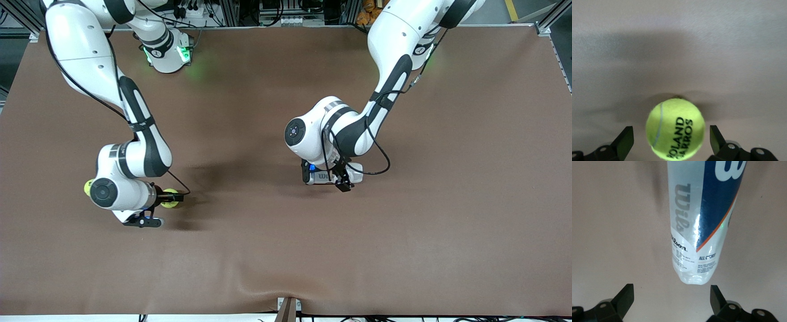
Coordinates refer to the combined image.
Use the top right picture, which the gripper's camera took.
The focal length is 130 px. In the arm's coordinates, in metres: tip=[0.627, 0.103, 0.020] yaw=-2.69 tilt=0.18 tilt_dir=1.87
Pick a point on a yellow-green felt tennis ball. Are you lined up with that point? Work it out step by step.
Yellow-green felt tennis ball: pixel (675, 128)
Going straight down, the gripper lands at: (671, 128)
Error right in the picture ≈ 0.007 m
Error up in the picture ≈ 0.026 m
Picture right, in the arm's axes = (cos(yaw), sin(yaw)) = (cos(-2.69), sin(-2.69)) = (-0.900, -0.436)
Picture up, in the arm's axes = (-sin(yaw), cos(yaw)) = (0.436, -0.900)
Move = error right × picture right + error up × picture up = 0.007 × (-0.900, -0.436) + 0.026 × (0.436, -0.900) = (0.005, -0.026) m
Target = tip + move = (0.627, 0.103) + (0.005, -0.026) = (0.632, 0.077) m
Distance to move = √(0.005² + (-0.026)²) = 0.026 m
Lined up (within 0.02 m)? 0.026 ≥ 0.02, so no
